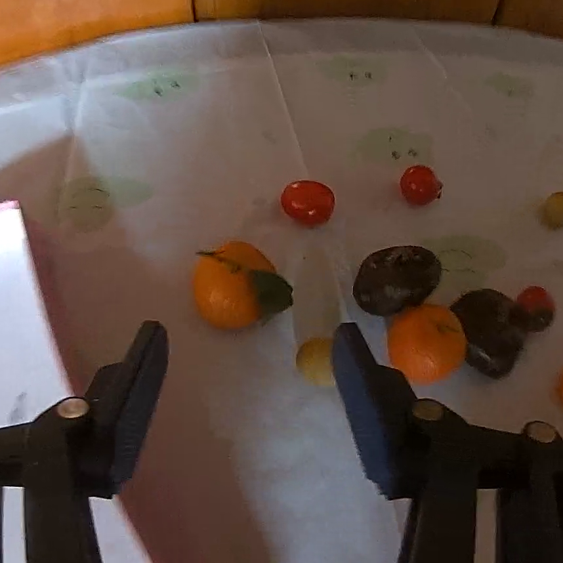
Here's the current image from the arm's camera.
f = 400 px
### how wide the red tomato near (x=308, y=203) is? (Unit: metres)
roughly 0.03 m

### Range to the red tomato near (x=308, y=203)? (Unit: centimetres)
roughly 22 cm

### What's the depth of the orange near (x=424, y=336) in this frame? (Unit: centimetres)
roughly 16 cm

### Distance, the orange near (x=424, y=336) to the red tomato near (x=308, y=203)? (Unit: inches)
roughly 4 in

